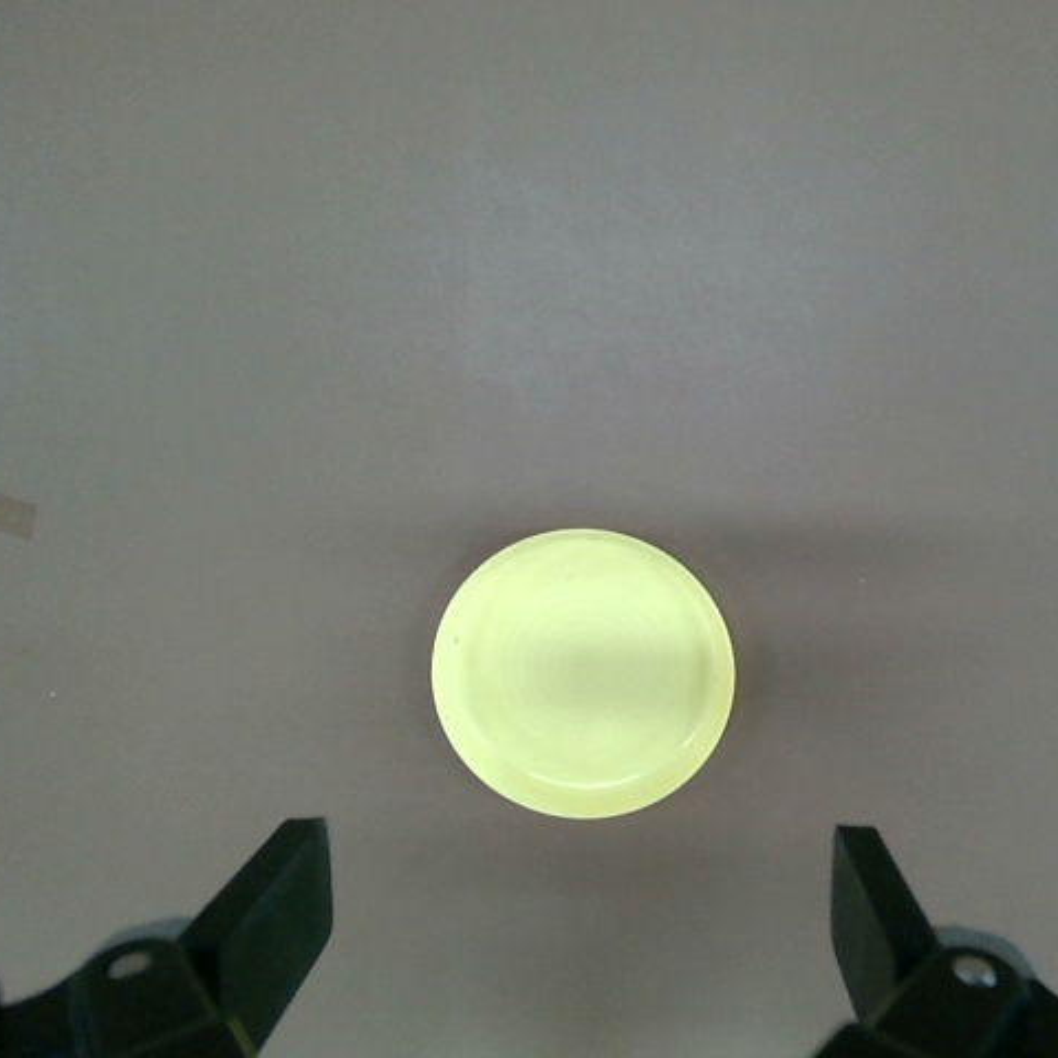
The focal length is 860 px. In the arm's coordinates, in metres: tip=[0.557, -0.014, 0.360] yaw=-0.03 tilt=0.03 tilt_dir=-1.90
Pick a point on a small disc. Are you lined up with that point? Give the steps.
Small disc: pixel (583, 671)
Spot straight below the gripper: (626, 546)
Error right in the picture ~ -0.028 m
Error up in the picture ~ -0.079 m
Picture right, in the arm's axes = (cos(yaw), sin(yaw)) = (cos(-0.03), sin(-0.03)) = (1.000, -0.030)
Picture up, in the arm's axes = (-sin(yaw), cos(yaw)) = (0.030, 1.000)
Move = error right * picture right + error up * picture up = -0.028 * (1.000, -0.030) + (-0.079) * (0.030, 1.000) = (-0.030, -0.078) m
New position = tip + move = (0.557, -0.014) + (-0.030, -0.078) = (0.527, -0.092) m
Distance to move = sqrt((-0.030)**2 + (-0.078)**2) = 0.084 m
Lined up (within 0.02 m)? 0.084 >= 0.02, so no
